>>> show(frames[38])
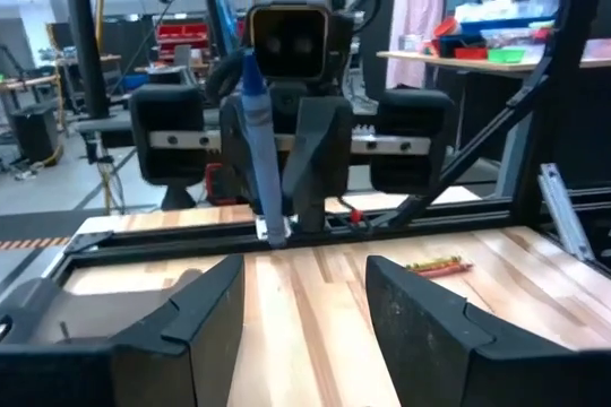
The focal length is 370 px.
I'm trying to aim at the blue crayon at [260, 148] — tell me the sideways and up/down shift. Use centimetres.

Needs 1.5 cm left and 3.1 cm up to point at the blue crayon at [260, 148].

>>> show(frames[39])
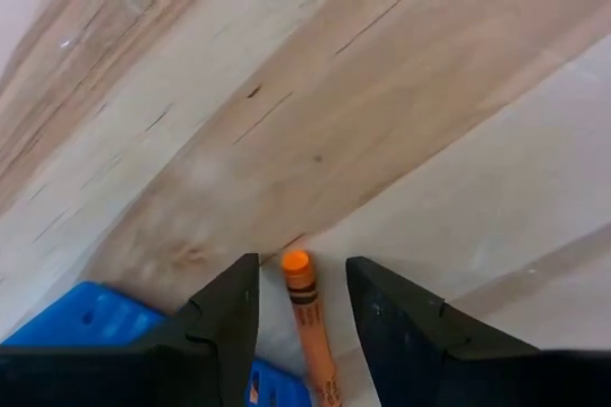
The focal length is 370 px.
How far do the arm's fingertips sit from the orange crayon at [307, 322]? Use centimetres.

roughly 1.6 cm

